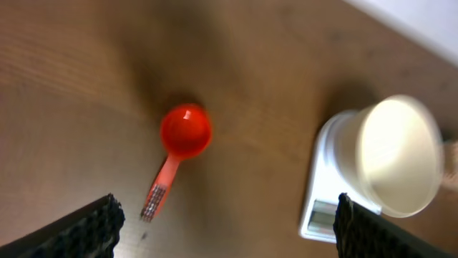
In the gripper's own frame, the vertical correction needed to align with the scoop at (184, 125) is 63 mm down.
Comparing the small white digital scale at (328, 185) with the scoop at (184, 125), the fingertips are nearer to the scoop.
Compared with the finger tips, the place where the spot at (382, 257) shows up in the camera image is lower.
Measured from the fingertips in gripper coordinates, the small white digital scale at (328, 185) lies 158 mm to the right, 175 mm down and 229 mm forward.
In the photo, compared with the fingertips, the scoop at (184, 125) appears higher.
